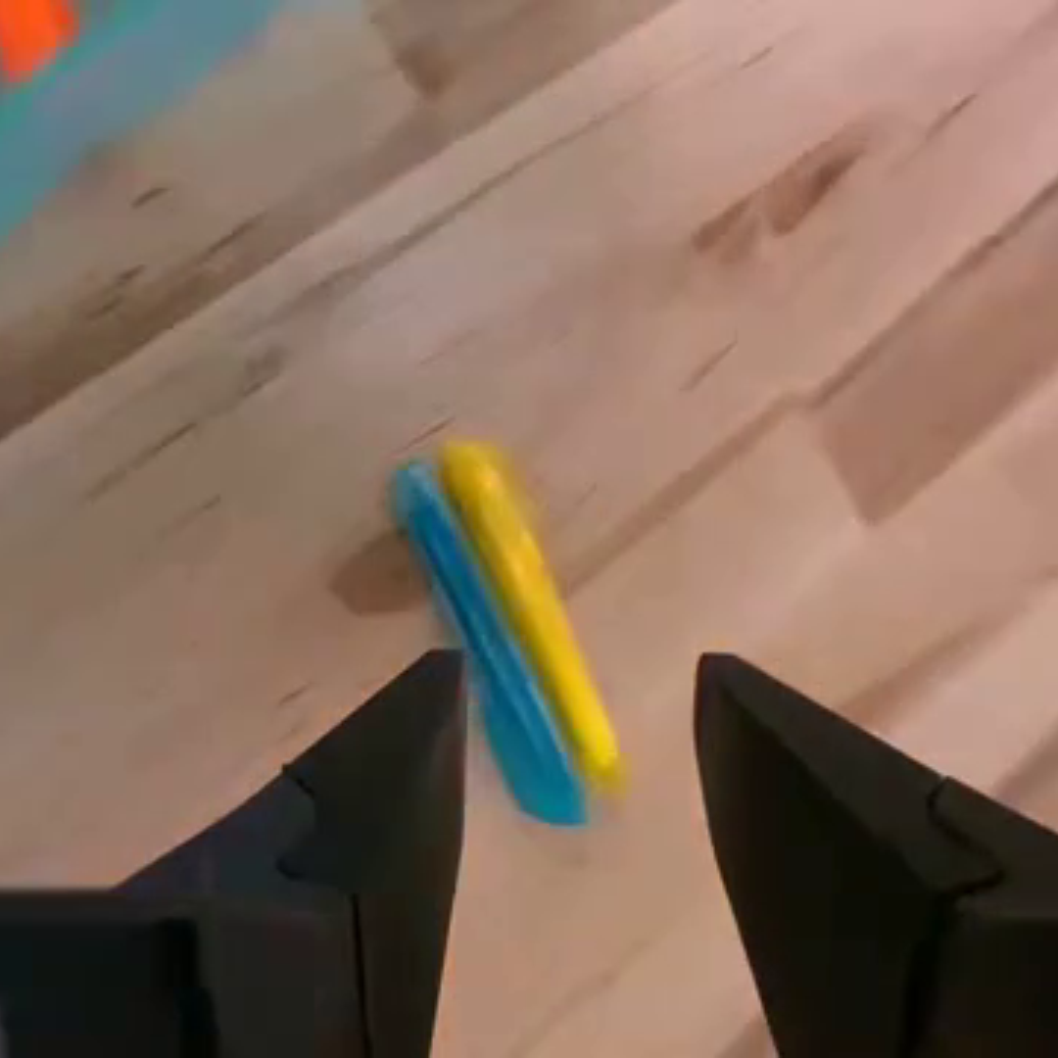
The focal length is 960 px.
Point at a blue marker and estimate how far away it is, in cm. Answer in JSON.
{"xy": [518, 718], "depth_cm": 20.7}
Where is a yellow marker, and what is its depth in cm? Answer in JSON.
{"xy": [480, 486], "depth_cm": 19.9}
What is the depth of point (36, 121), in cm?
17.0
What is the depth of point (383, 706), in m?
0.088
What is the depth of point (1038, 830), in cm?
6.8
